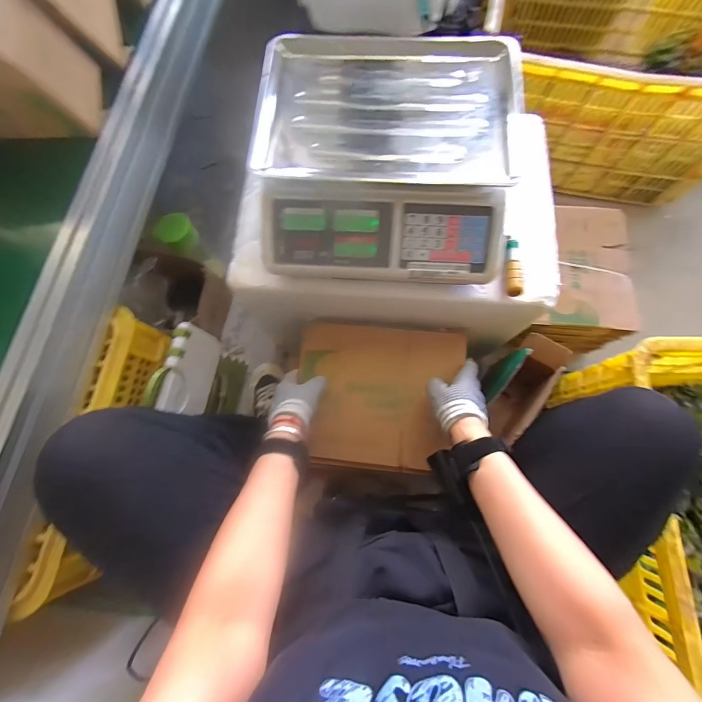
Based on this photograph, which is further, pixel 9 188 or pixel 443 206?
pixel 9 188

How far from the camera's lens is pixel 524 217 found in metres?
0.521

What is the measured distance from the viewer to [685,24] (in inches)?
31.65

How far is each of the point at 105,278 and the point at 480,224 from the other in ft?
1.748

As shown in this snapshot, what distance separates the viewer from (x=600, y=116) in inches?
26.99

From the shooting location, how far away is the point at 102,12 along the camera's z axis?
1.600 ft

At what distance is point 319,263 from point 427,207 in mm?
163

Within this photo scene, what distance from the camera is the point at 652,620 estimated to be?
0.435 meters

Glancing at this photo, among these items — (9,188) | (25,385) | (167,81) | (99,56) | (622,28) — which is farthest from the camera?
(622,28)

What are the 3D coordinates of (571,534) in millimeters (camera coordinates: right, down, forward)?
(207, 172, 310)

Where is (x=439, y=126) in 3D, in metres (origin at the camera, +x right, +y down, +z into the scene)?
(0.118, -0.299, 0.440)

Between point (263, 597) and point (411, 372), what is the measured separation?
36.8cm

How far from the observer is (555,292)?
1.595ft

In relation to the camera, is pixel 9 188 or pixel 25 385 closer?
pixel 25 385

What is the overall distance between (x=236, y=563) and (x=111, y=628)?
447 mm

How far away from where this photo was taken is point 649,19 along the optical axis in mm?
833

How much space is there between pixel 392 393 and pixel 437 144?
0.368 m

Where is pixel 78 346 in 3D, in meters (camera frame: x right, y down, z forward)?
(-0.367, -0.005, 0.444)

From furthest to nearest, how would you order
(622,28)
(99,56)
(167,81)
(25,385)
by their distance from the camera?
(622,28) → (167,81) → (99,56) → (25,385)

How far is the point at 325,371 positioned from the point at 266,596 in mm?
324

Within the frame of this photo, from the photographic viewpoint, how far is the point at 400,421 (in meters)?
0.557

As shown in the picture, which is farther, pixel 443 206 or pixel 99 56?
pixel 99 56

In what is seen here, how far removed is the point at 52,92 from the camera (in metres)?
0.428
